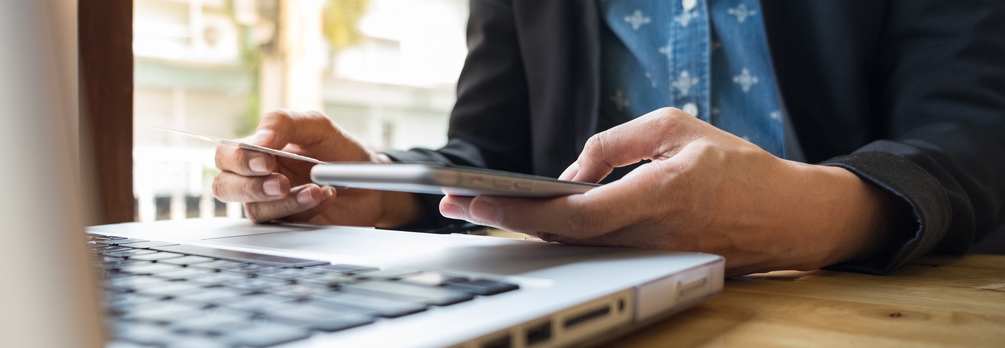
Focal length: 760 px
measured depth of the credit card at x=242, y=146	35.7 cm
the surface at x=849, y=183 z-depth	31.6 cm
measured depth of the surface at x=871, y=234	32.4 cm
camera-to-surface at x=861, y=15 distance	44.1 cm
